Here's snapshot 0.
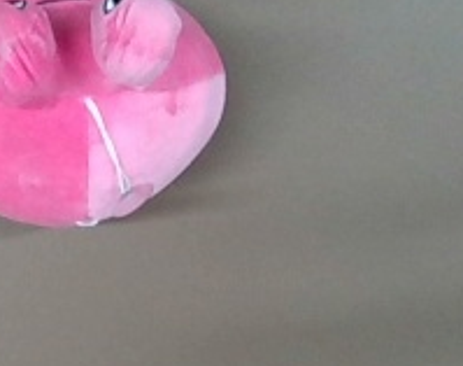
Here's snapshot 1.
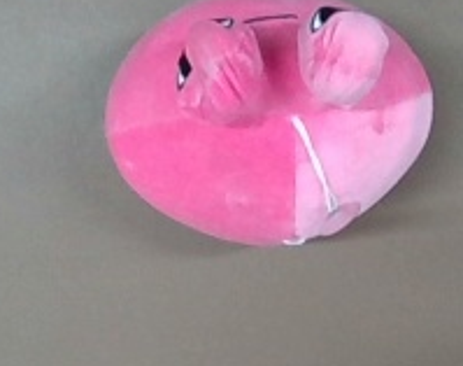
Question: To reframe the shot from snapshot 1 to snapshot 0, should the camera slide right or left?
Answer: Right

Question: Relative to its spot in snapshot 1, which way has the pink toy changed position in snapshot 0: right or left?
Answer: Left

